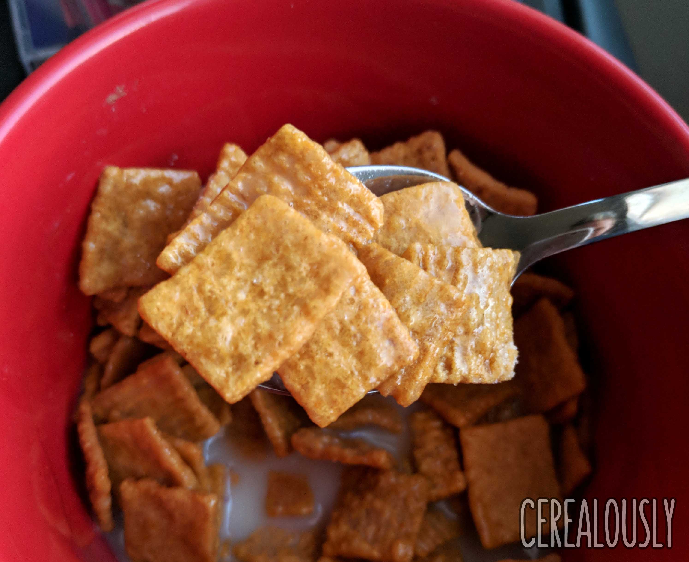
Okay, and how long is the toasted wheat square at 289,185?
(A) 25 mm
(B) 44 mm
A

